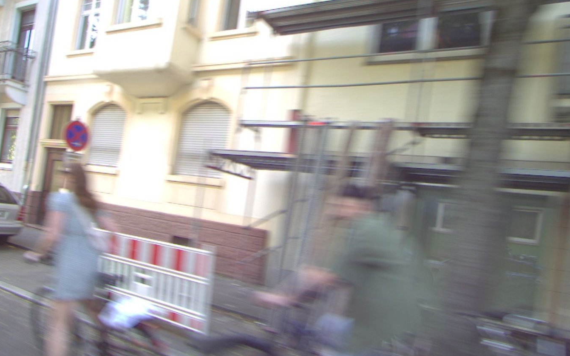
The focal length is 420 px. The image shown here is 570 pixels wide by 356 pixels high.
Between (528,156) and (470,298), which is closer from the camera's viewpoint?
(470,298)

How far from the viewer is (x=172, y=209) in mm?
9842

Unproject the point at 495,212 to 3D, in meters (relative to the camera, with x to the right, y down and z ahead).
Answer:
(2.00, 0.32, 4.07)

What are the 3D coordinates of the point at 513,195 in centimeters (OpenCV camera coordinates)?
(358, 28, 674)

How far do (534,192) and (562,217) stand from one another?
1.66ft

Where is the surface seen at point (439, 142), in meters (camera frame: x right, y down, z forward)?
(2.56, -0.56, 7.15)

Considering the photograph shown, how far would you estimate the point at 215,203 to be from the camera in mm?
9220

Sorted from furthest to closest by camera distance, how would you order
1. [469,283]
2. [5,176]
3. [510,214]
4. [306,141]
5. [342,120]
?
[5,176], [342,120], [510,214], [306,141], [469,283]

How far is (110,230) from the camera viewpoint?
3289 millimetres

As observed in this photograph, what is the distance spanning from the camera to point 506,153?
408 cm

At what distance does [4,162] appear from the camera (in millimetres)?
14160

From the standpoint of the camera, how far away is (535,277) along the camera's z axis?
6.38m

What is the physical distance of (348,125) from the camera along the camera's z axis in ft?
22.0

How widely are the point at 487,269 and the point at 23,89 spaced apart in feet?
47.3

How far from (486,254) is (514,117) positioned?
1267 millimetres

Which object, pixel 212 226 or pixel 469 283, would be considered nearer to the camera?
pixel 469 283

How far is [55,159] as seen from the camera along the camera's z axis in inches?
499

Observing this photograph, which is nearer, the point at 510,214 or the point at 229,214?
the point at 510,214

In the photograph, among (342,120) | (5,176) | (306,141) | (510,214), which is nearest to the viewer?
(306,141)

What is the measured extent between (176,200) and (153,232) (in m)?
0.96

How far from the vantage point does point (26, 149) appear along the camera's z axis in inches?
515

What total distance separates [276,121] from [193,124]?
10.7 feet

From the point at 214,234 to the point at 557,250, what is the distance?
6.18 meters
